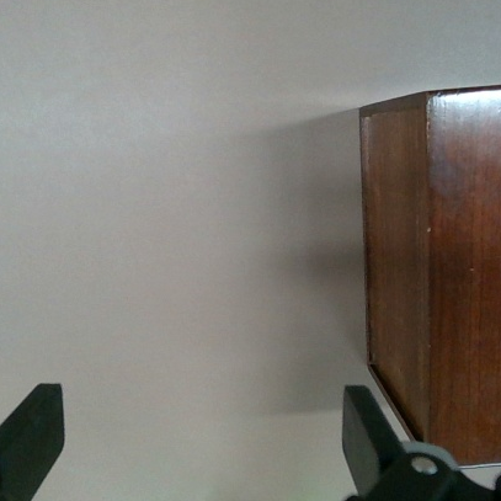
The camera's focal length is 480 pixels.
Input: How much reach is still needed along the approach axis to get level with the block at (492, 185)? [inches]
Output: 9.3 inches
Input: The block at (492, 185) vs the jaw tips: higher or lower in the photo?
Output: Higher
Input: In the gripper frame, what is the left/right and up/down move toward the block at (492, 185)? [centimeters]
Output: Right by 22.6 centimeters, then up by 7.9 centimeters
